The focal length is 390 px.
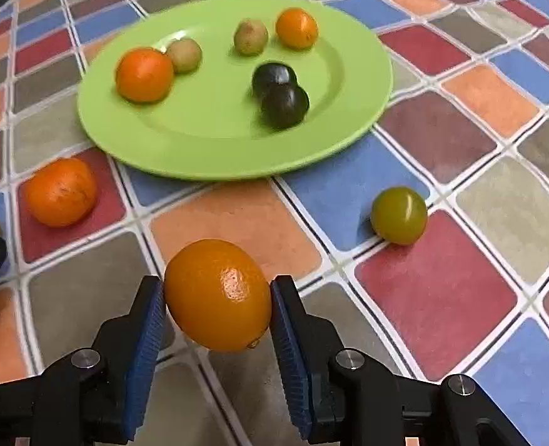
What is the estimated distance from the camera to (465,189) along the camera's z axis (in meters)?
0.204

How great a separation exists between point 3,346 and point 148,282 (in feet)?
0.369

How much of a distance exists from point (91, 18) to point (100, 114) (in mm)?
219

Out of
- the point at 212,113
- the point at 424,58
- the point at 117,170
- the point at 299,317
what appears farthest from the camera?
the point at 424,58

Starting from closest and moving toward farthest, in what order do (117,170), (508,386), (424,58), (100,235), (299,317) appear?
(299,317) < (508,386) < (100,235) < (117,170) < (424,58)

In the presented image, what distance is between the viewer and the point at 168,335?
161mm

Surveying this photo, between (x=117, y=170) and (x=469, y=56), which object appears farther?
(x=469, y=56)

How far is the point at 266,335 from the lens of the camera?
16.2cm

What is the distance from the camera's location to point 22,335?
15.6 centimetres

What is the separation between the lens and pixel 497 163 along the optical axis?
21.4cm

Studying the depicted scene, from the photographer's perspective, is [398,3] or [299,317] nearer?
[299,317]

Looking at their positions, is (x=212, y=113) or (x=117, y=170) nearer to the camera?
(x=117, y=170)

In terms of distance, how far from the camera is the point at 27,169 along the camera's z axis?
0.218 meters

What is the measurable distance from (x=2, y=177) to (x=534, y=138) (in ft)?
1.230

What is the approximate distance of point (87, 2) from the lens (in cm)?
37.7

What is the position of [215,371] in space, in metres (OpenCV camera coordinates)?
(-0.023, 0.063, 0.152)

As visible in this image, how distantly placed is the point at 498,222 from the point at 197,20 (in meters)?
0.276

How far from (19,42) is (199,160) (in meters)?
0.334

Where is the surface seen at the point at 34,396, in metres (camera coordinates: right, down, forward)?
(-0.050, 0.040, 0.066)

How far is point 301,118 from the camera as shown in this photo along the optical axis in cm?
21.5

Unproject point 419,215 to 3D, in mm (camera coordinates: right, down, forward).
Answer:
(68, -2, 172)

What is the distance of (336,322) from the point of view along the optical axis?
16.5cm

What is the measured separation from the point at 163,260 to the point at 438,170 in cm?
16.1
